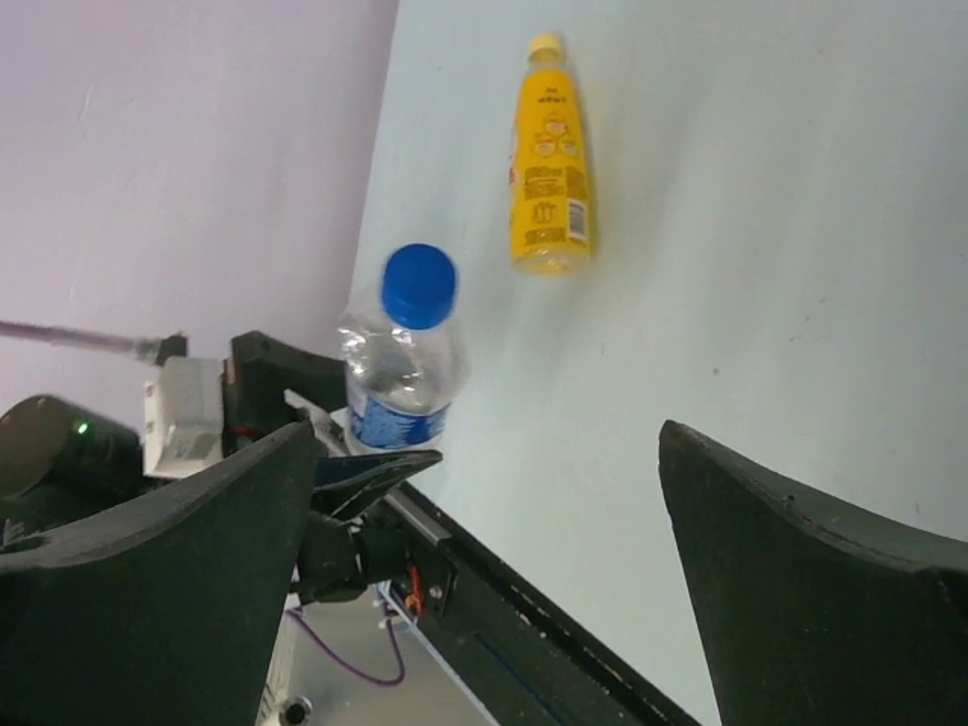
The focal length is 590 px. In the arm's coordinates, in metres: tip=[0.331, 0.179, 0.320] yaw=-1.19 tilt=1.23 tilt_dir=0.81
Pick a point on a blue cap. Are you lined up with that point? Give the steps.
Blue cap: pixel (418, 291)
Going straight down, the gripper lands at: (883, 439)
Error right in the image ~ -0.069 m
Error up in the image ~ 0.056 m
Image right, in the arm's axes = (cos(yaw), sin(yaw)) = (cos(-1.19), sin(-1.19)) = (0.372, -0.928)
Image up, in the arm's axes = (-sin(yaw), cos(yaw)) = (0.928, 0.372)
Move = error right * image right + error up * image up = -0.069 * (0.372, -0.928) + 0.056 * (0.928, 0.372) = (0.026, 0.085) m
Goal = tip + move = (0.331, 0.179) + (0.026, 0.085) = (0.357, 0.264) m
Distance to move = sqrt(0.026**2 + 0.085**2) = 0.089 m
Lined up (within 0.02 m)? 0.089 >= 0.02, so no
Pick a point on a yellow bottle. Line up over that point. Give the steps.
Yellow bottle: pixel (549, 223)
Going straight down, the gripper lands at: (883, 439)
Error right in the image ~ -0.200 m
Error up in the image ~ 0.175 m
Image right, in the arm's axes = (cos(yaw), sin(yaw)) = (cos(-1.19), sin(-1.19)) = (0.372, -0.928)
Image up, in the arm's axes = (-sin(yaw), cos(yaw)) = (0.928, 0.372)
Move = error right * image right + error up * image up = -0.200 * (0.372, -0.928) + 0.175 * (0.928, 0.372) = (0.088, 0.251) m
Goal = tip + move = (0.331, 0.179) + (0.088, 0.251) = (0.419, 0.430) m
Distance to move = sqrt(0.088**2 + 0.251**2) = 0.266 m
Lined up already (within 0.02 m)? 0.266 >= 0.02, so no
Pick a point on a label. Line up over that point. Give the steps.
Label: pixel (378, 427)
Going straight down, the gripper lands at: (883, 439)
Error right in the image ~ -0.170 m
Error up in the image ~ 0.008 m
Image right, in the arm's axes = (cos(yaw), sin(yaw)) = (cos(-1.19), sin(-1.19)) = (0.372, -0.928)
Image up, in the arm's axes = (-sin(yaw), cos(yaw)) = (0.928, 0.372)
Move = error right * image right + error up * image up = -0.170 * (0.372, -0.928) + 0.008 * (0.928, 0.372) = (-0.056, 0.161) m
Goal = tip + move = (0.331, 0.179) + (-0.056, 0.161) = (0.275, 0.340) m
Distance to move = sqrt((-0.056)**2 + 0.161**2) = 0.170 m
Lined up already (within 0.02 m)? 0.170 >= 0.02, so no
